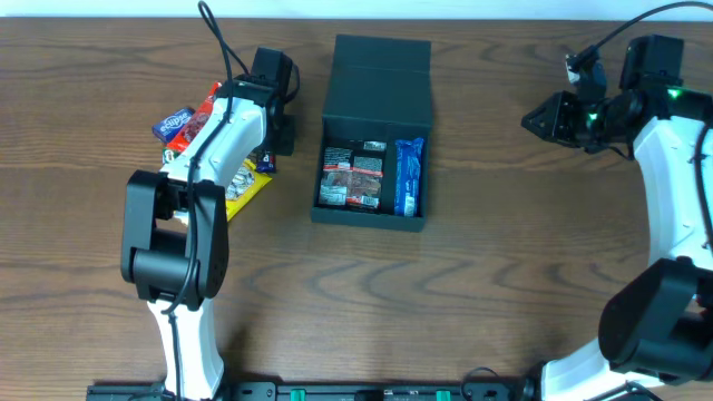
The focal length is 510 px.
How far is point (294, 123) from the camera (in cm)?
85.7
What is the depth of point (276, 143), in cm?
85.1
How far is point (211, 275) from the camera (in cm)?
52.1
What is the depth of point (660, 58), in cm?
59.9
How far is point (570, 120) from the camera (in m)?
0.696
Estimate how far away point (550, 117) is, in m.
0.723
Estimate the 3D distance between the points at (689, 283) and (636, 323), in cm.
5.6
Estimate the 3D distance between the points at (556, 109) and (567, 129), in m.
0.035
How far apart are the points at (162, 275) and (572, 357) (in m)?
0.487
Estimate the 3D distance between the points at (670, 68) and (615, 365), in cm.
35.3
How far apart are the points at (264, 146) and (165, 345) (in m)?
0.360
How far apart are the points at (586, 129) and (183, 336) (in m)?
0.571
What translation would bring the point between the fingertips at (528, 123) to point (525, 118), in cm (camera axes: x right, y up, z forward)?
-0.8, 0.6, -0.9
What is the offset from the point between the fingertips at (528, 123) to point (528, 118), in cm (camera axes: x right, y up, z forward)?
-0.6, 0.4, -1.7
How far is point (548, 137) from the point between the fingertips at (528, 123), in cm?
9.7
